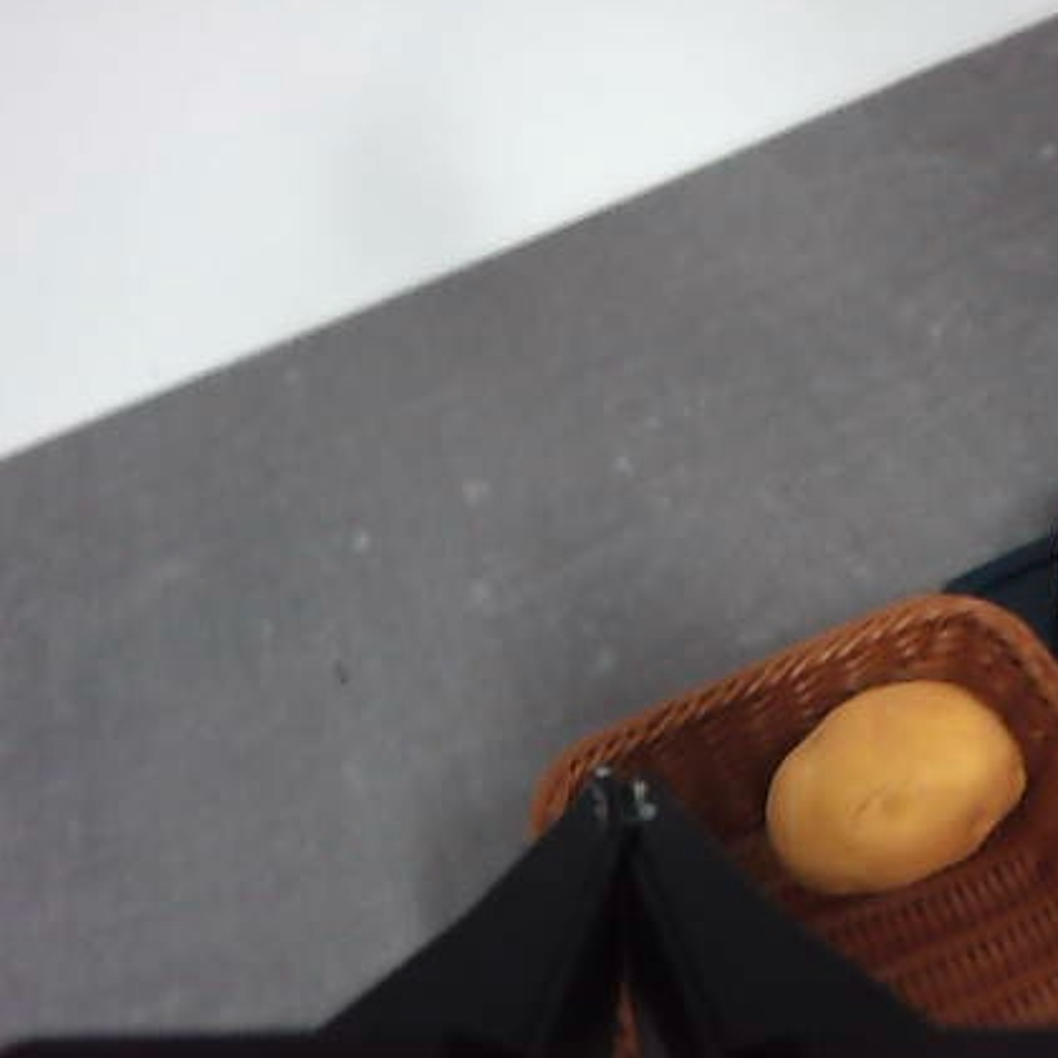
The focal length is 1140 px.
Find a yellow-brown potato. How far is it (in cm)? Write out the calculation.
Location: (897, 786)
Edge pixels: (801, 882), (982, 702)
Span in the image = sqrt((982 - 801)**2 + (882 - 702)**2) = 255 px
True span ~ 8.9 cm
Depth = focal length * true span / span in the image = 1140 * 8.9 / 255 = 39.8 cm
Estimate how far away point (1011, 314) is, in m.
0.615
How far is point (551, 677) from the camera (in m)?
0.530
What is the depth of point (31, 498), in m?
0.697
